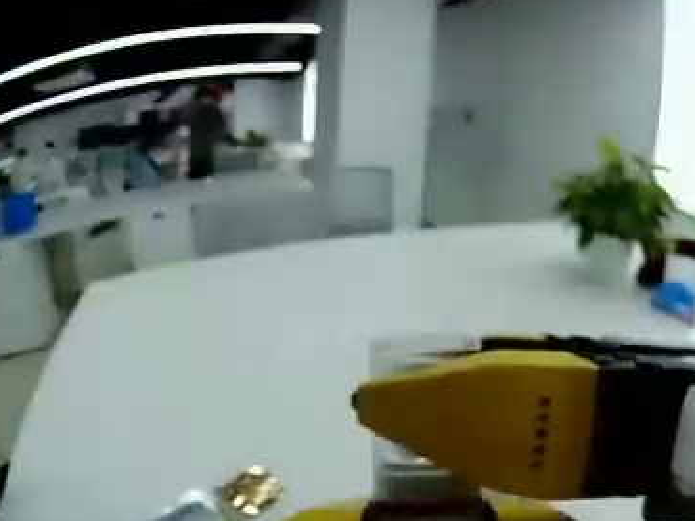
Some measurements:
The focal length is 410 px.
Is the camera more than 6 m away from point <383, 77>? No.
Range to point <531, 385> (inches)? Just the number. 2.4
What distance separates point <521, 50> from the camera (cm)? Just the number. 255.9
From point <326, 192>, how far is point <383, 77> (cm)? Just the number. 117.4
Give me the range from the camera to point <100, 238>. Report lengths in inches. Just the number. 165.4
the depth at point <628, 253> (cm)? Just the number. 85.6
